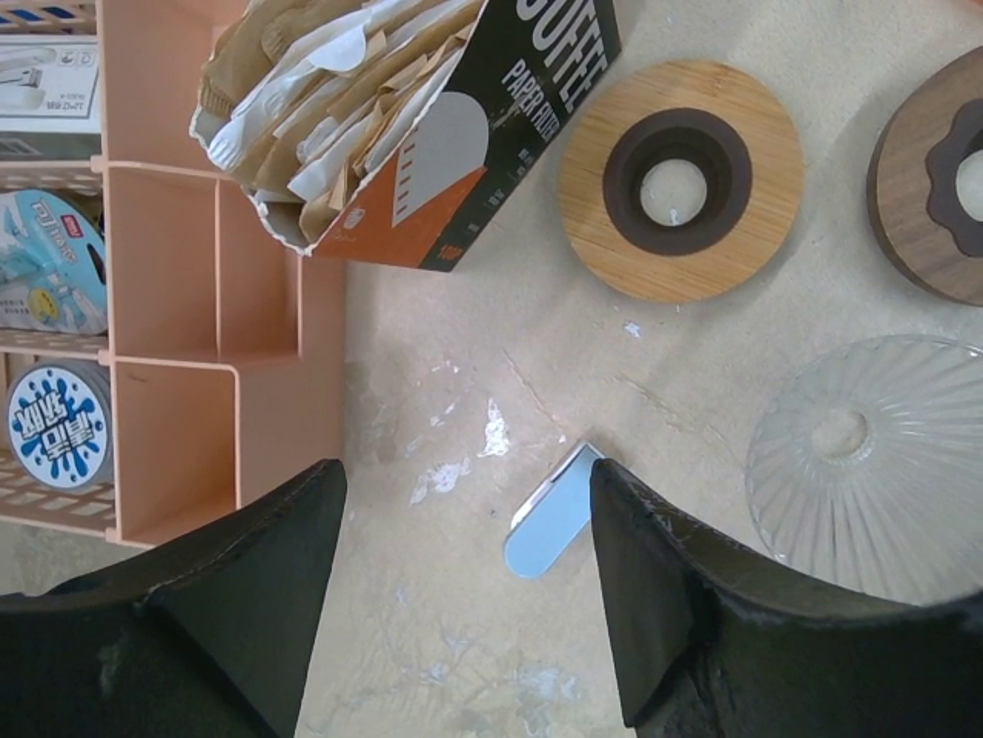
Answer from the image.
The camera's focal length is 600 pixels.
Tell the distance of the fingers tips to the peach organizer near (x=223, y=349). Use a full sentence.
The distance separating the peach organizer near (x=223, y=349) from the fingertips is 172 mm.
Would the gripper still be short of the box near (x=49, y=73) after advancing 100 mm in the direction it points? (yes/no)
Yes
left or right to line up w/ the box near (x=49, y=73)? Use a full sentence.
Relative to the end effector, the box near (x=49, y=73) falls on the left.
